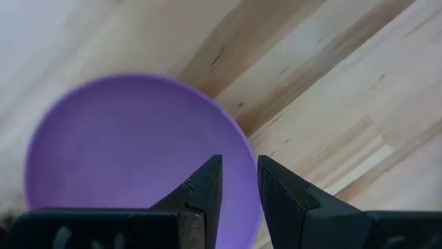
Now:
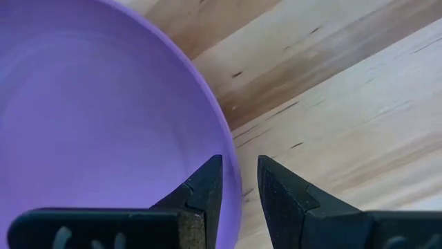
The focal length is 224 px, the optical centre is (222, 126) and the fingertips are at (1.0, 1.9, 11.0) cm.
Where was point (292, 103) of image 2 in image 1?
[284, 111]
